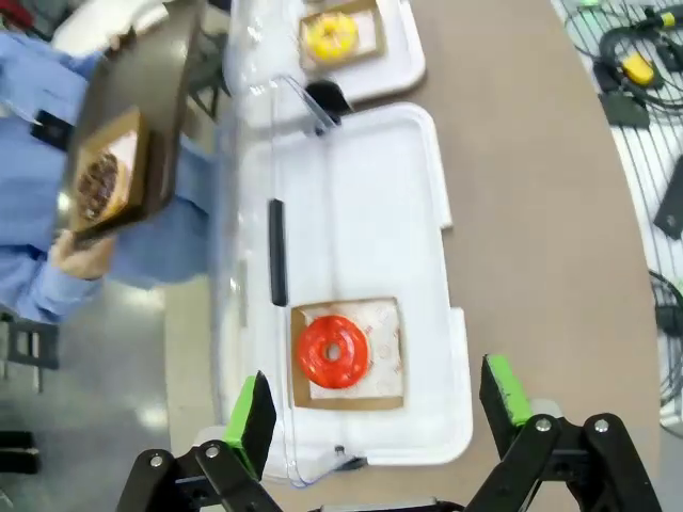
Question: From where this photo was taken, how far away is the spot at (169, 385) (centimeters)? Leave out the unit.
Answer: 165.6

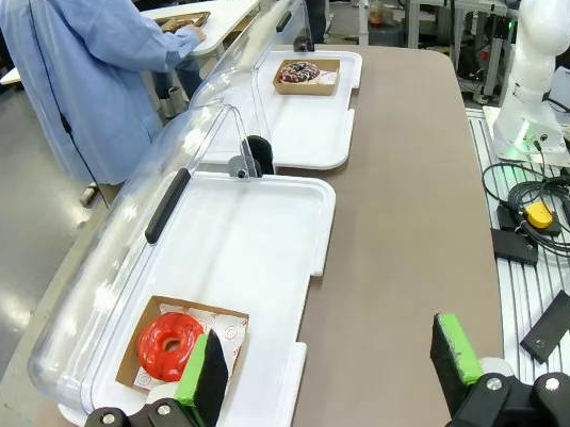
Question: From where this photo was taken, how far away is the spot at (417, 107) (centimeters)? Leave out the unit.
Answer: 78.2

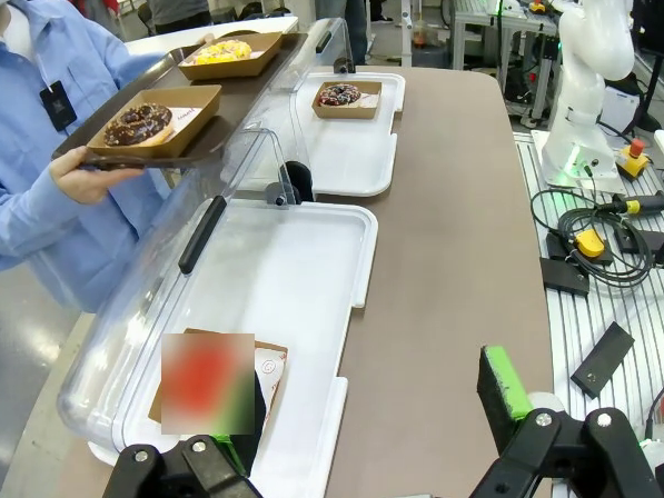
Question: From where this photo was taken, how far away is the spot at (196, 309) (centimeters)? Leave out the unit.
Answer: 54.3

